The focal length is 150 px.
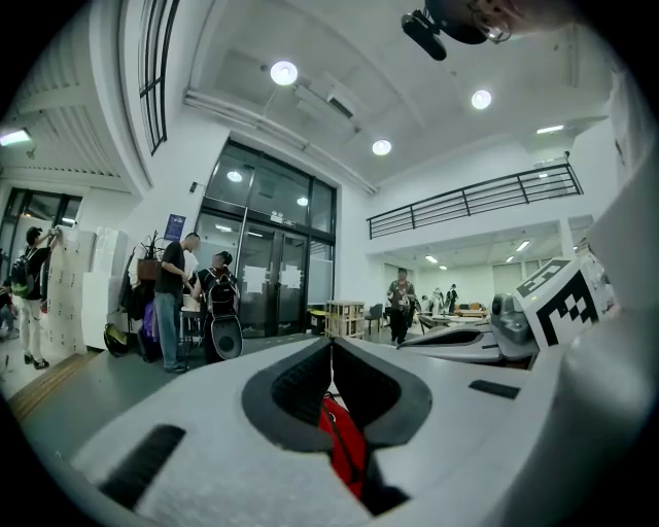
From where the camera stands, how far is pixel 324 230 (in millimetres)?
4674

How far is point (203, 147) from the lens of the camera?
2.240 m

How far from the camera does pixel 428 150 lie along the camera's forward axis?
3574 mm

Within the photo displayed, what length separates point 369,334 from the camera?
12.670 ft

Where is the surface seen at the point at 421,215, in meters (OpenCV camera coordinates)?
(2.713, -1.363, 4.042)

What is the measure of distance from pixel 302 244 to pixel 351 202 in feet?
7.815

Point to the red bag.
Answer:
(345, 442)

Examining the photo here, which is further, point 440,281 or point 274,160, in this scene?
point 440,281

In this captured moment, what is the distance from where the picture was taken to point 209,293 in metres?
1.304

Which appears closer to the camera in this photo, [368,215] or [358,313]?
[358,313]

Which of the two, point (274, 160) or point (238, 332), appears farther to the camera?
point (274, 160)

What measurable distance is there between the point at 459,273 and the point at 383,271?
376.2cm

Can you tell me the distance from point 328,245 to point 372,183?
10.097 ft

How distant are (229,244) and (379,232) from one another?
4.456 meters

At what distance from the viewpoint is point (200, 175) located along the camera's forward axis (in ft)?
7.363

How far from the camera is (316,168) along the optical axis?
4.199 metres

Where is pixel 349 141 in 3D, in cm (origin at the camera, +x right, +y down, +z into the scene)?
(59.4, -342.9, 373.4)

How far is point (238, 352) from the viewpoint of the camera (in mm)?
1409
